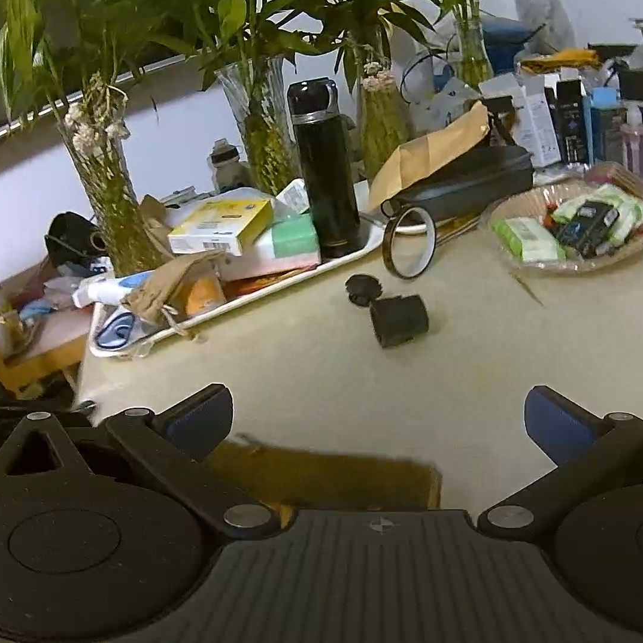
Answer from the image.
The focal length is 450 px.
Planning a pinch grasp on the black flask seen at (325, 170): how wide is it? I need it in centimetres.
~6.4 centimetres.
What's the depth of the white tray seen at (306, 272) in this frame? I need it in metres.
~0.556 metres.
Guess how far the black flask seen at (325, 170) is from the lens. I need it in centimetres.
~56.4 centimetres.
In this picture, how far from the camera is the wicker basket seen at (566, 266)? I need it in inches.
~17.9 inches.
